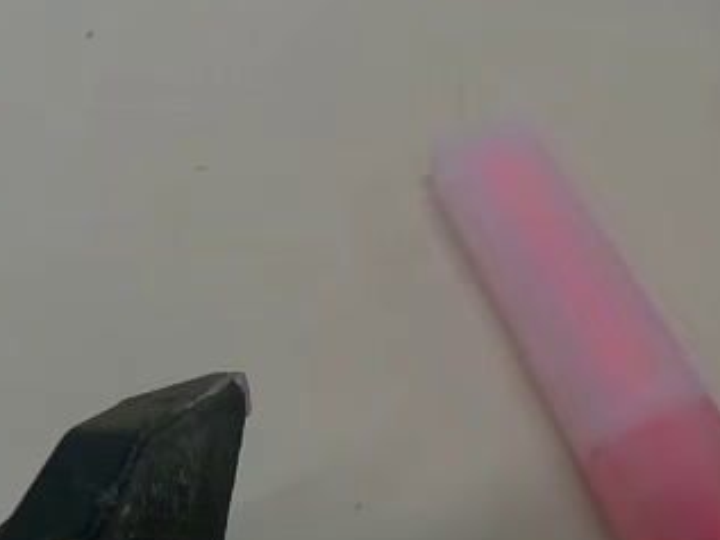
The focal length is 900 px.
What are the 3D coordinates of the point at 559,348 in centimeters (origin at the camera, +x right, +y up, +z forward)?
(3.7, -1.4, 16.1)

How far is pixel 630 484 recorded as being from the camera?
0.472 ft

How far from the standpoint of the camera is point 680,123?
0.665 ft

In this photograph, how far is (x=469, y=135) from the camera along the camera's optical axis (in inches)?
8.13

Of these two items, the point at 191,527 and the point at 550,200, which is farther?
the point at 550,200

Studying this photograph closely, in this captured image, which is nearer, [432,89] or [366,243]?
[366,243]

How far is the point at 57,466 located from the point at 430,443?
0.319ft

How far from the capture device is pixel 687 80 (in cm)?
21.1

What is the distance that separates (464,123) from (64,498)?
154mm

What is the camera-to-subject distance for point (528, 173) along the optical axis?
191 millimetres

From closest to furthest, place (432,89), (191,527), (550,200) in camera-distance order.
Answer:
(191,527)
(550,200)
(432,89)

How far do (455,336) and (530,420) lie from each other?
0.023 metres

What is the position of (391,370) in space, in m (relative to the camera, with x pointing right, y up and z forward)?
(0.006, -0.020, 0.174)

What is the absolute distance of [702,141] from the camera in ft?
0.652

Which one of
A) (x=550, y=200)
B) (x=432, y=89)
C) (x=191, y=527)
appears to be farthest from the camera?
(x=432, y=89)

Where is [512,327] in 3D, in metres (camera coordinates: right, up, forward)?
(0.030, -0.011, 0.172)

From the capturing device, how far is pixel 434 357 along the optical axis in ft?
0.571

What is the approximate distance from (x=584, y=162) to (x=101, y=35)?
128 millimetres

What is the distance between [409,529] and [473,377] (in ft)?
0.108

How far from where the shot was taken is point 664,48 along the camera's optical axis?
218 millimetres

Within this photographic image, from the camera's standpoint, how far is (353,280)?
18.7cm

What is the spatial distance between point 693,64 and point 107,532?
0.190m
